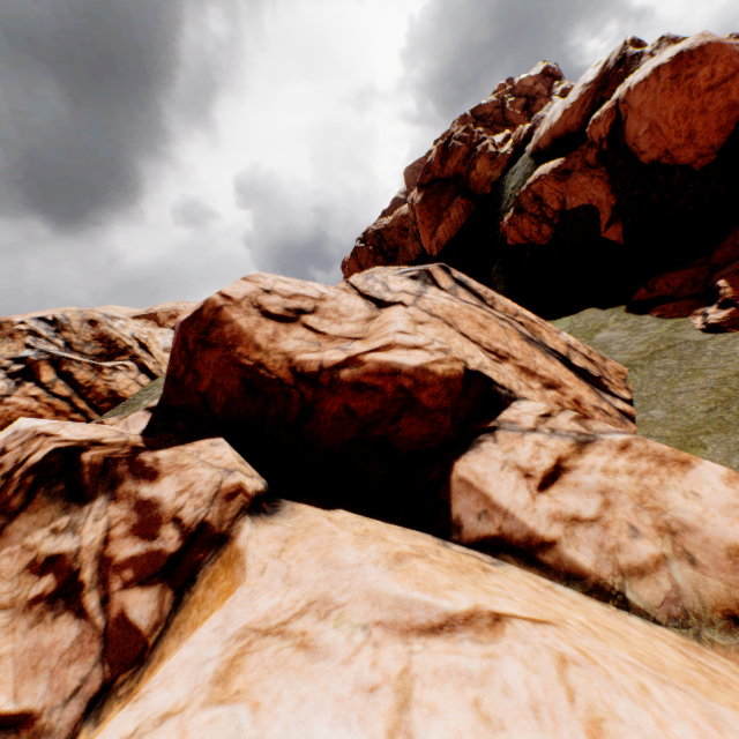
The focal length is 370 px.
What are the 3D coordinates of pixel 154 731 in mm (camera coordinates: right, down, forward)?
(-1364, 2292, 2340)

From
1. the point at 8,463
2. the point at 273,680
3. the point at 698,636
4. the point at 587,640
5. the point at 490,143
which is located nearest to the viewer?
the point at 273,680

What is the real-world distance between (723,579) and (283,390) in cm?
668

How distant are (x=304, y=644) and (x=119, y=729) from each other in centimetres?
124

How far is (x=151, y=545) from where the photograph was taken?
4980 millimetres

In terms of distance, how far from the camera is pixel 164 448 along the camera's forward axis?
6598 millimetres

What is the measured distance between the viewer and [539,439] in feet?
20.9

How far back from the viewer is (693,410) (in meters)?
9.97

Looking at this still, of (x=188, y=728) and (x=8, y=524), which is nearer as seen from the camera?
(x=188, y=728)

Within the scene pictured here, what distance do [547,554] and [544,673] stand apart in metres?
2.85

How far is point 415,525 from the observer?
6.38 m

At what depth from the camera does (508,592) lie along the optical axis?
3826 mm

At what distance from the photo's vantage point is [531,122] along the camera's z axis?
32.5 m

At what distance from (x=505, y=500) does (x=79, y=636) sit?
18.8 feet

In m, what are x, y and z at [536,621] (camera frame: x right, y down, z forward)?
(1.40, 2.12, 3.10)

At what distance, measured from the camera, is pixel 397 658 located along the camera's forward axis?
265 cm

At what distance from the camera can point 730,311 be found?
1226 cm

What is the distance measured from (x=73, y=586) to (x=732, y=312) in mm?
18103

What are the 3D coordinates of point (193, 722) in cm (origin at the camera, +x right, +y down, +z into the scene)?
(-113, 226, 237)

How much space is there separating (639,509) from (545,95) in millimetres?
97452

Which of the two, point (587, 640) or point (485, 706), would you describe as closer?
point (485, 706)

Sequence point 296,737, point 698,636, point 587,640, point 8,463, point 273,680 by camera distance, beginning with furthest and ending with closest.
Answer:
point 8,463
point 698,636
point 587,640
point 273,680
point 296,737
